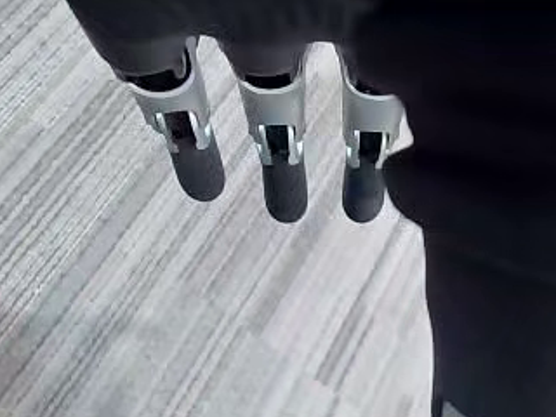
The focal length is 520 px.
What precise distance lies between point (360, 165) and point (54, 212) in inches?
18.40

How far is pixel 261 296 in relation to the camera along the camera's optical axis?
0.631 meters

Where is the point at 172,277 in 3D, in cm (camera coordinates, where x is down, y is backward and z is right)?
(7.6, -59.2, -10.9)

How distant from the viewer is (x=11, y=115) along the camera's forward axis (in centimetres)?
56.6

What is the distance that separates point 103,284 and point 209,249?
0.370ft

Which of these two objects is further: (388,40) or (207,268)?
(207,268)

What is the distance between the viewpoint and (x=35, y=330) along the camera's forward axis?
530 millimetres

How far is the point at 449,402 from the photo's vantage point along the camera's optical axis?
0.071m

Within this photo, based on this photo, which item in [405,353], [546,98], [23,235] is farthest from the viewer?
[405,353]

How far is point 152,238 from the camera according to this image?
0.592 meters

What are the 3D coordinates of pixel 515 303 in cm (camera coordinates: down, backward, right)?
(1.1, -5.6, 2.7)

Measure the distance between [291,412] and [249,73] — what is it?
0.551 meters

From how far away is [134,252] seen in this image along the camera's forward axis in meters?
0.582

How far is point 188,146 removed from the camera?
0.572 ft

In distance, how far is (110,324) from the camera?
556 mm

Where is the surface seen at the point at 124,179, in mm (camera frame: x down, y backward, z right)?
(-25, -595, -152)

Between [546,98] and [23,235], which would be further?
[23,235]

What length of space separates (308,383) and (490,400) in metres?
0.599

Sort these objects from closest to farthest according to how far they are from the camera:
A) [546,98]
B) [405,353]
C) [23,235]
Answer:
1. [546,98]
2. [23,235]
3. [405,353]

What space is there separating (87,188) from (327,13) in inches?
21.36

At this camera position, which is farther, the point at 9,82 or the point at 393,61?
the point at 9,82

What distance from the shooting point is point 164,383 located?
562mm

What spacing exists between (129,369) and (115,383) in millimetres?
18
